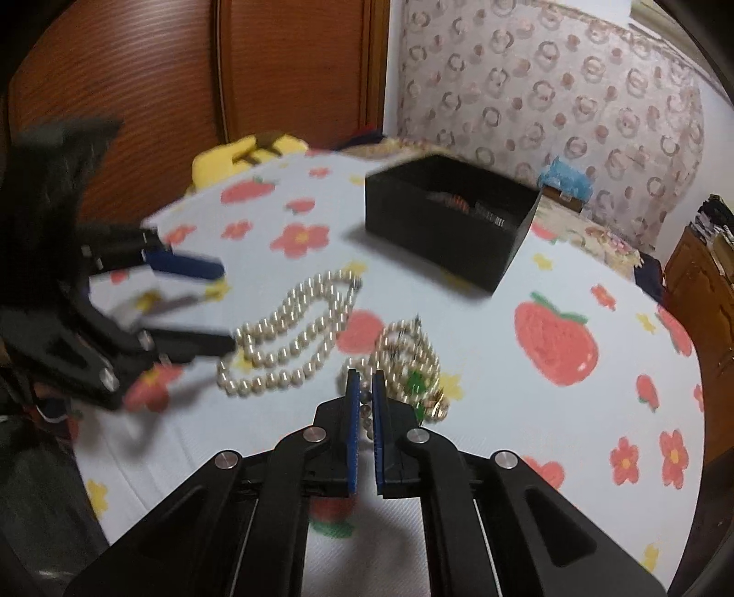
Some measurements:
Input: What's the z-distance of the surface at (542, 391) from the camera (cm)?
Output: Along the camera's viewing axis, the surface at (542, 391) is 14.7 centimeters out.
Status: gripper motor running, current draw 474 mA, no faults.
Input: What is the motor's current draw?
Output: 474 mA
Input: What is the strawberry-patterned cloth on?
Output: On the table
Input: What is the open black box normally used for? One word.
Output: Storage
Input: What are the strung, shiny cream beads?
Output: They are strands of pearl-like beads, like a necklace.
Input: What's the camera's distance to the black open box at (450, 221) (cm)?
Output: The black open box at (450, 221) appears at a camera distance of 18.9 centimeters.
